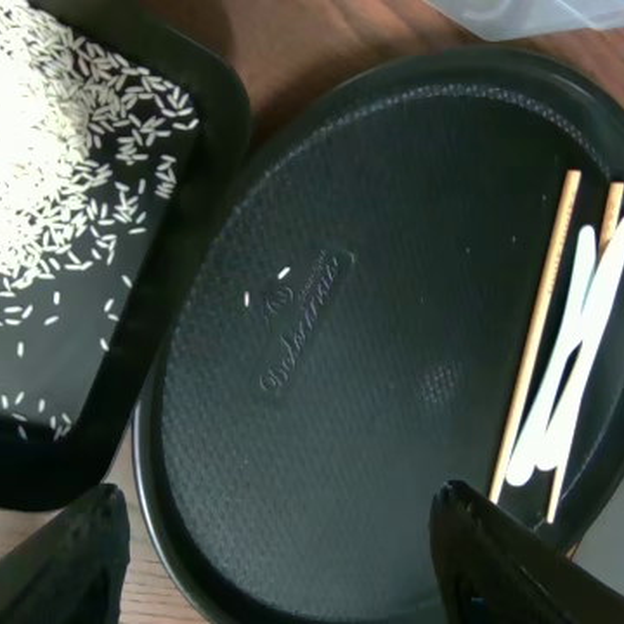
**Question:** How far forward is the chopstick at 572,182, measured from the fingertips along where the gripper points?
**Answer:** 26 cm

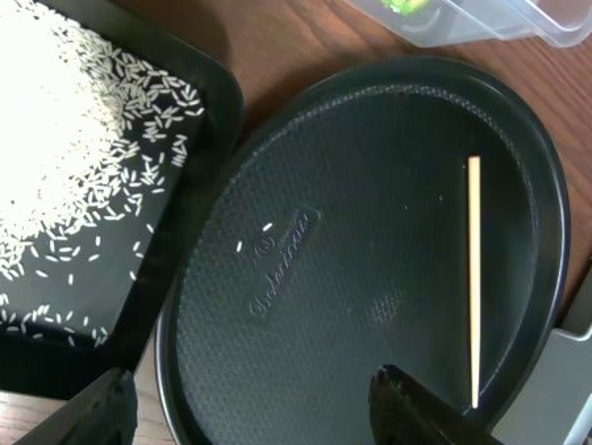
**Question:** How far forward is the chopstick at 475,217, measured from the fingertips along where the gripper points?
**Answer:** 25 cm

